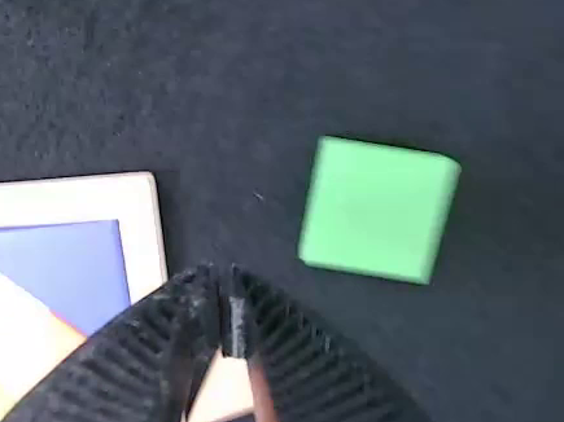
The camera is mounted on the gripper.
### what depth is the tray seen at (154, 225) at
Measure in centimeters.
17.1

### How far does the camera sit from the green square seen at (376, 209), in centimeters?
16.4

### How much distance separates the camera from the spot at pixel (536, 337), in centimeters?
19.3

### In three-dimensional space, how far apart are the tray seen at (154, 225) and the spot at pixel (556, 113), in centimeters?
12.2

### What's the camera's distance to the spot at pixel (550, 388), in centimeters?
19.8

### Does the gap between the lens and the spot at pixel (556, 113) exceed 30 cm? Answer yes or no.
No

